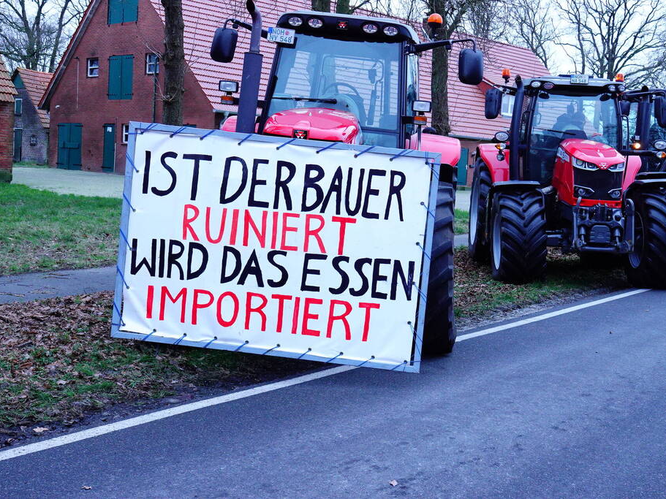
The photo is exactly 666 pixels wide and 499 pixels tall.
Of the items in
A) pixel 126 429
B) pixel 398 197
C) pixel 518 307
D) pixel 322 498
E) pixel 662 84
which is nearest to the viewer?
pixel 322 498

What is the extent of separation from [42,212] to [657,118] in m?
10.7

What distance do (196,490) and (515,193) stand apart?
7.93m

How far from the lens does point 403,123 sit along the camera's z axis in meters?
8.35

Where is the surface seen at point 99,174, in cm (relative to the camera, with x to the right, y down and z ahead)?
(-951, -307, 3601)

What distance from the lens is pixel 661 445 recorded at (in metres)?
5.16

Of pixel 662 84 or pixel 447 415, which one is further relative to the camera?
pixel 662 84

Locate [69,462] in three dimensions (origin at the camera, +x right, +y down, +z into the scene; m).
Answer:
(-1.38, 1.11, 4.61)

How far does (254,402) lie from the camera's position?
5.81 metres

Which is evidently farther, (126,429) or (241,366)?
(241,366)

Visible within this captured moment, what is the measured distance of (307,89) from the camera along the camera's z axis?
8.19 metres

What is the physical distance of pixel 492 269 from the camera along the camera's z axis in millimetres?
11903

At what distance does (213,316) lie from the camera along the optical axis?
20.8 ft

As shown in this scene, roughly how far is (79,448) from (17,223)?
10131 millimetres

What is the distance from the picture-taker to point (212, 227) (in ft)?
20.9

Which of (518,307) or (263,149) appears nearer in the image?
(263,149)

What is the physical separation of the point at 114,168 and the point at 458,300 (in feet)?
96.4

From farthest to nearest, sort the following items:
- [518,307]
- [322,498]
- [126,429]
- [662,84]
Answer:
[662,84] > [518,307] > [126,429] > [322,498]

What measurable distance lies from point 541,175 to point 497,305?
10.3ft

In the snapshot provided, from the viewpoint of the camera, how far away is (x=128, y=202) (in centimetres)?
643

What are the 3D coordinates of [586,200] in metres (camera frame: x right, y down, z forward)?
(3.25, -0.63, 11.21)

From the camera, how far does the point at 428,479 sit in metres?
4.53

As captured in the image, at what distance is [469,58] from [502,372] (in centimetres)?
290
